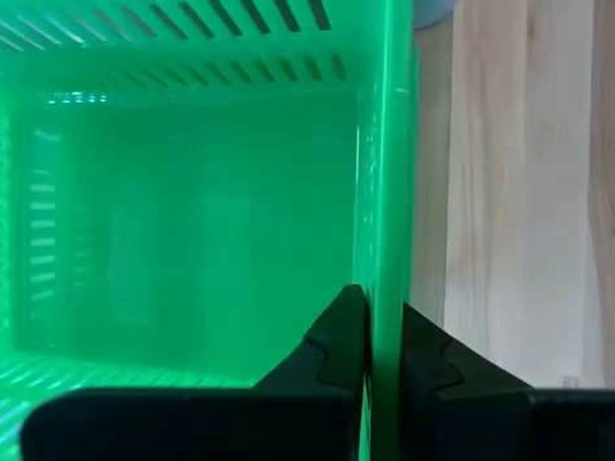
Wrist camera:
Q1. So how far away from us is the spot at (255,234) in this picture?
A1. Roughly 240mm from the viewpoint.

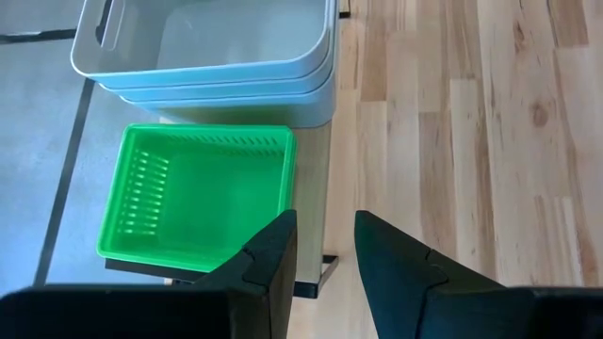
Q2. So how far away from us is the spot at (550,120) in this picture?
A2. Roughly 399mm from the viewpoint.

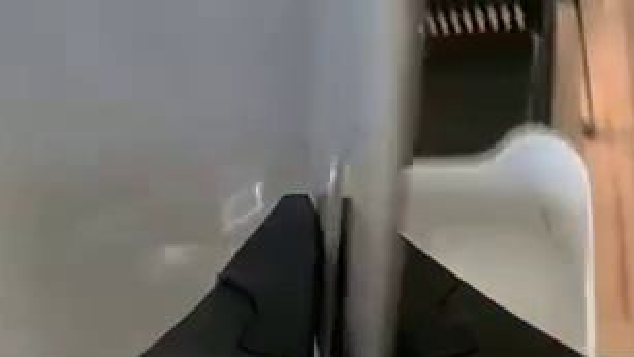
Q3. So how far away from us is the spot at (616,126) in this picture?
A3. Roughly 490mm from the viewpoint.

